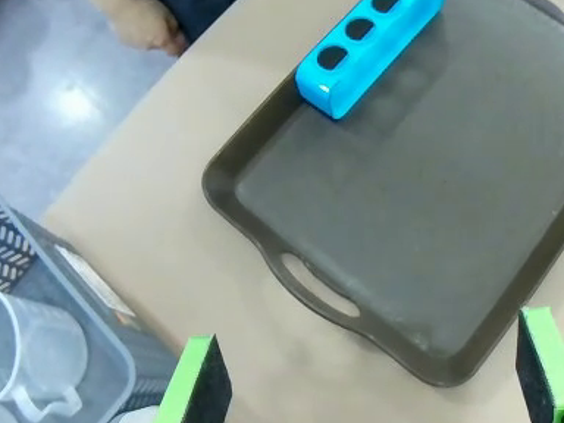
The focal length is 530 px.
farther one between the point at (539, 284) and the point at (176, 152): the point at (176, 152)
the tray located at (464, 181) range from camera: 0.448 metres
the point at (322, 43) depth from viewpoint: 0.447 metres
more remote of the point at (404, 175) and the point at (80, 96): the point at (80, 96)
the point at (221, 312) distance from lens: 0.462 metres
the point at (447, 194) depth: 0.448 metres
